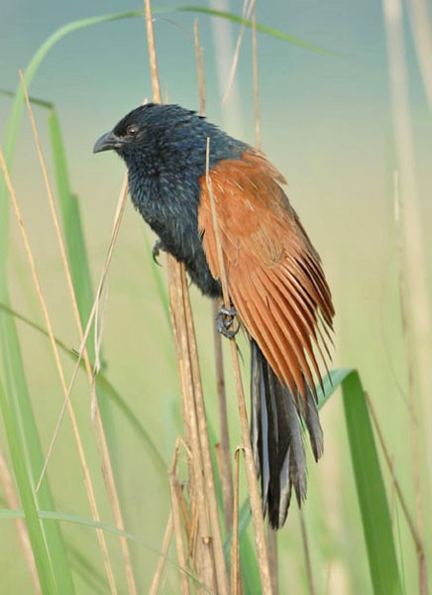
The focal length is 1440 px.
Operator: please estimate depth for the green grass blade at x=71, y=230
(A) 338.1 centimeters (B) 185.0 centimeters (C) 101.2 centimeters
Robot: C
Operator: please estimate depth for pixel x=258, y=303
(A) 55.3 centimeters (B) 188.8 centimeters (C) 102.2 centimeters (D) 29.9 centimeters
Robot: C
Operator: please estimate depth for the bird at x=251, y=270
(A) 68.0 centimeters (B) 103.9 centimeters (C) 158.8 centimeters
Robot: B
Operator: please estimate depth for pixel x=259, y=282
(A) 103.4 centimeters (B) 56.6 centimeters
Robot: A
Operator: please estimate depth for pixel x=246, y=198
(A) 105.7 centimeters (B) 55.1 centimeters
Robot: A
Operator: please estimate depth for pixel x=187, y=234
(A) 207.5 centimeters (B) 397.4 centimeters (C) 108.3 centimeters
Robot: C
